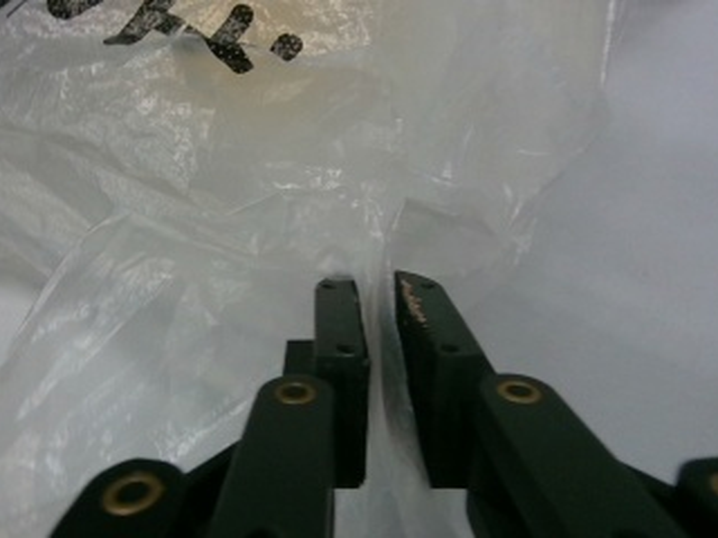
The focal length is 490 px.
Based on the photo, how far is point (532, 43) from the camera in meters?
0.171

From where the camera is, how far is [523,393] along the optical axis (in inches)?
2.69

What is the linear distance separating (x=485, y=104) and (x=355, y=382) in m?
0.124

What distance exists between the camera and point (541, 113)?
169 millimetres

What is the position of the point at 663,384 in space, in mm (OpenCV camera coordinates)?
(79, 30, 132)

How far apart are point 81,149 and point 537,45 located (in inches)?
6.74

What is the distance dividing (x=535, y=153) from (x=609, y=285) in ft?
0.162

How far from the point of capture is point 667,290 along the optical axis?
143mm

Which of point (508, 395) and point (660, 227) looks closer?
point (508, 395)

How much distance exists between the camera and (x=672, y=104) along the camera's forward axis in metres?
0.170

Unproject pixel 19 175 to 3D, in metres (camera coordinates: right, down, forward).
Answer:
(-0.132, -0.036, 0.180)

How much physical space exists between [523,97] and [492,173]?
0.104 ft

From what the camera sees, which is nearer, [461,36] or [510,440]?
[510,440]

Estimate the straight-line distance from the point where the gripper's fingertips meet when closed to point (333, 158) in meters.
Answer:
0.070

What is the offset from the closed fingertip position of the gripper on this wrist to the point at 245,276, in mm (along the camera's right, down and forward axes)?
(-39, -4, 46)

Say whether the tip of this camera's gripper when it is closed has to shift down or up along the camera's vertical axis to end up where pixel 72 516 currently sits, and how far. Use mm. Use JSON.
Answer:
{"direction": "down", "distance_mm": 19}

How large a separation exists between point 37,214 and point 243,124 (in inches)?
3.34

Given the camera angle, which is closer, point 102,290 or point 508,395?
point 508,395

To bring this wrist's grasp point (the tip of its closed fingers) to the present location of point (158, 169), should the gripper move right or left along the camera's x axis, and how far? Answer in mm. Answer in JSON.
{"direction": "left", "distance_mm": 75}

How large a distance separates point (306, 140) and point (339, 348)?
11.4 centimetres

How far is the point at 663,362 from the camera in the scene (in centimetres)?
13.5

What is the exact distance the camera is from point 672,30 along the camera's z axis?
0.605 feet

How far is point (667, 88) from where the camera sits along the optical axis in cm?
17.3

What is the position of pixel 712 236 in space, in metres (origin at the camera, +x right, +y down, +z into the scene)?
(0.103, -0.010, 0.148)

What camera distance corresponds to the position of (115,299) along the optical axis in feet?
0.521
